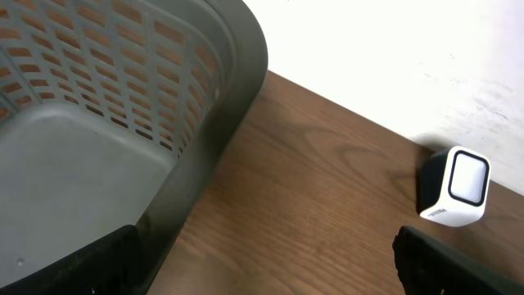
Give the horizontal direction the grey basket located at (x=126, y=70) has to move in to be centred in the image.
right
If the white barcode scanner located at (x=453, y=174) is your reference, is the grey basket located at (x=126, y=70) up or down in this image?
up
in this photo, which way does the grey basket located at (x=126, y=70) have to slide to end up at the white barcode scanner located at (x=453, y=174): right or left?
right
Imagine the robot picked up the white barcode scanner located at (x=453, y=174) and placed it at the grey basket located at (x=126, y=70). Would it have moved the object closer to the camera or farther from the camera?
closer
